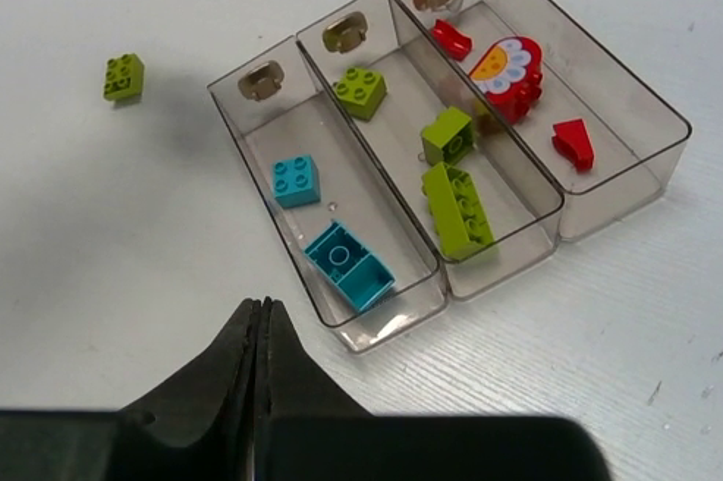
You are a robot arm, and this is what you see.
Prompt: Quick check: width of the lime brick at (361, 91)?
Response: 3.7 cm

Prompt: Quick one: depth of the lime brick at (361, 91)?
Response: 45.2 cm

